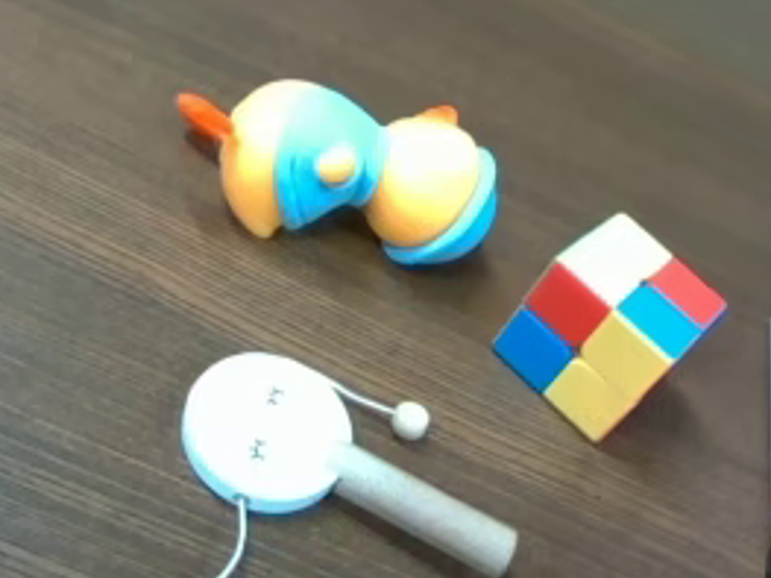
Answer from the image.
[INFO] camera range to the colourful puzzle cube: 31.1 cm.
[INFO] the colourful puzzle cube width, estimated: 6.7 cm.
